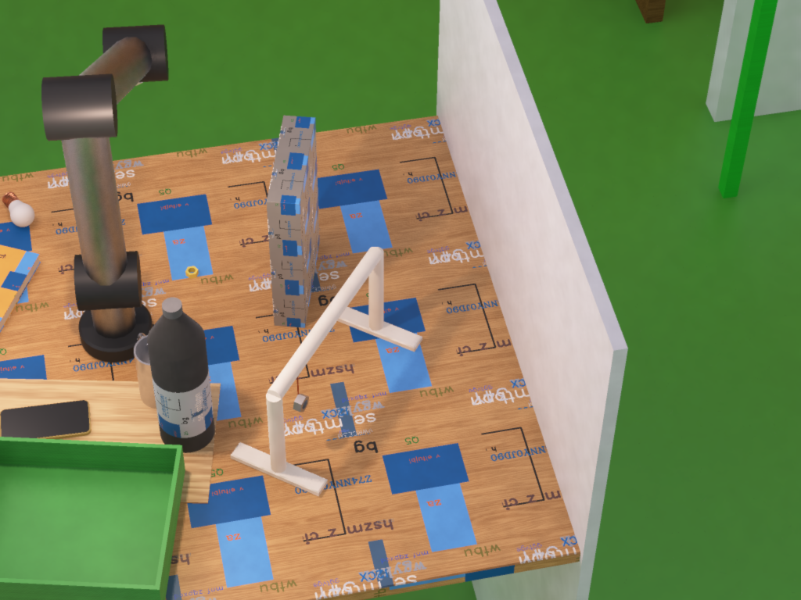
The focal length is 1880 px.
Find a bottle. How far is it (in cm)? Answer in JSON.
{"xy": [181, 379], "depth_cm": 286.5}
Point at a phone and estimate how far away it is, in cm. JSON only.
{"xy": [47, 420], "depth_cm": 303.6}
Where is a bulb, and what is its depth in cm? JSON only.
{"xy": [18, 210], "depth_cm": 330.2}
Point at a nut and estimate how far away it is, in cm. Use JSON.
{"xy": [300, 402], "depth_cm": 293.1}
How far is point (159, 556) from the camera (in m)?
2.874
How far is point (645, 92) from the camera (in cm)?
496.9
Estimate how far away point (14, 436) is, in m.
3.015
